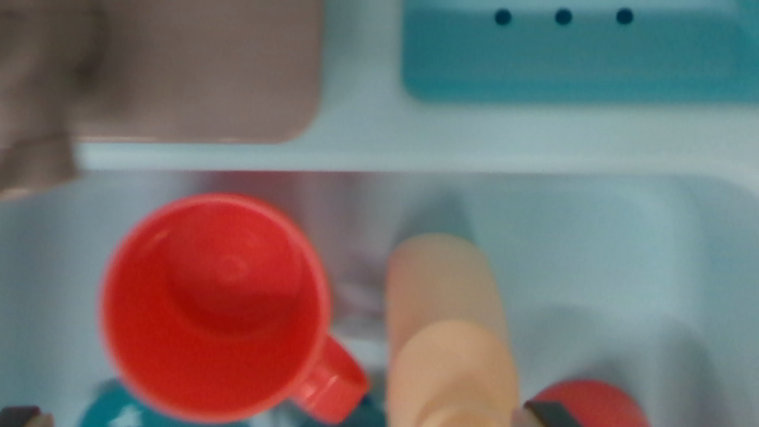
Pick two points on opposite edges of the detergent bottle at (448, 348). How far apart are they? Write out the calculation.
Physical span ~ 2.8 cm
Endpoints: (390, 348), (510, 348)
Apparent span = 510 - 390 = 120 px
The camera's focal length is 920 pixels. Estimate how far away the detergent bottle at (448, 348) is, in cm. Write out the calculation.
Distance from the camera = focal length * physical span / apparent span = 920 * 2.8 / 120 = 21.5 cm
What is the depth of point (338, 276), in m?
0.27
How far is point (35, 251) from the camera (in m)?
0.27
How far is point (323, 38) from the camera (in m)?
0.21
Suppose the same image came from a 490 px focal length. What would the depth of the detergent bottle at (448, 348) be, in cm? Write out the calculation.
Distance from the camera = focal length * physical span / apparent span = 490 * 2.8 / 120 = 11.4 cm
